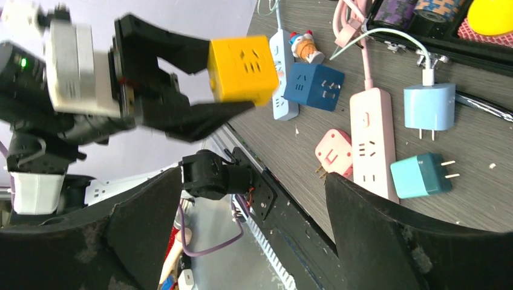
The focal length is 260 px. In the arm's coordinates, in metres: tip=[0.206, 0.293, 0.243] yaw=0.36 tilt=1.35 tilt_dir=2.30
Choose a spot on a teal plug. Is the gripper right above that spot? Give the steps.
Teal plug: pixel (421, 176)
Spot straight below the gripper: (429, 192)
Offset right in the image: about -0.004 m
Offset up in the image: about 0.017 m
Image right, in the arm's axes = (cos(yaw), sin(yaw)) = (cos(0.36), sin(0.36)) = (0.936, 0.352)
Image up, in the arm's axes = (-sin(yaw), cos(yaw)) = (-0.352, 0.936)
Move = offset right * image right + offset up * image up = -0.004 * (0.936, 0.352) + 0.017 * (-0.352, 0.936) = (-0.010, 0.015) m
New position = tip + move = (0.206, 0.293) + (-0.010, 0.015) = (0.196, 0.308) m
Distance to move = sqrt((-0.010)^2 + 0.015^2) = 0.018 m
Lined up (within 0.02 m)? 0.018 < 0.02, so yes
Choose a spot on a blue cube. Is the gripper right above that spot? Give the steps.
Blue cube: pixel (314, 81)
Spot straight below the gripper: (429, 192)
Offset right in the image: about -0.109 m
Offset up in the image: about 0.160 m
Image right, in the arm's axes = (cos(yaw), sin(yaw)) = (cos(0.36), sin(0.36)) = (0.936, 0.352)
Image up, in the arm's axes = (-sin(yaw), cos(yaw)) = (-0.352, 0.936)
Move = offset right * image right + offset up * image up = -0.109 * (0.936, 0.352) + 0.160 * (-0.352, 0.936) = (-0.158, 0.111) m
New position = tip + move = (0.206, 0.293) + (-0.158, 0.111) = (0.048, 0.404) m
Distance to move = sqrt((-0.158)^2 + 0.111^2) = 0.193 m
Lined up (within 0.02 m)? 0.193 >= 0.02, so no
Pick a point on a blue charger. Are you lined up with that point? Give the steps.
Blue charger: pixel (430, 99)
Spot straight below the gripper: (429, 192)
Offset right in the image: about 0.021 m
Offset up in the image: about 0.087 m
Image right, in the arm's axes = (cos(yaw), sin(yaw)) = (cos(0.36), sin(0.36)) = (0.936, 0.352)
Image up, in the arm's axes = (-sin(yaw), cos(yaw)) = (-0.352, 0.936)
Move = offset right * image right + offset up * image up = 0.021 * (0.936, 0.352) + 0.087 * (-0.352, 0.936) = (-0.011, 0.089) m
New position = tip + move = (0.206, 0.293) + (-0.011, 0.089) = (0.195, 0.382) m
Distance to move = sqrt((-0.011)^2 + 0.089^2) = 0.090 m
Lined up (within 0.02 m)? 0.090 >= 0.02, so no
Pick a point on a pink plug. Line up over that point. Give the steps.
Pink plug: pixel (334, 149)
Spot straight below the gripper: (429, 192)
Offset right in the image: about -0.120 m
Offset up in the image: about 0.070 m
Image right, in the arm's axes = (cos(yaw), sin(yaw)) = (cos(0.36), sin(0.36)) = (0.936, 0.352)
Image up, in the arm's axes = (-sin(yaw), cos(yaw)) = (-0.352, 0.936)
Move = offset right * image right + offset up * image up = -0.120 * (0.936, 0.352) + 0.070 * (-0.352, 0.936) = (-0.137, 0.023) m
New position = tip + move = (0.206, 0.293) + (-0.137, 0.023) = (0.069, 0.316) m
Distance to move = sqrt((-0.137)^2 + 0.023^2) = 0.139 m
Lined up already (within 0.02 m)? 0.139 >= 0.02, so no
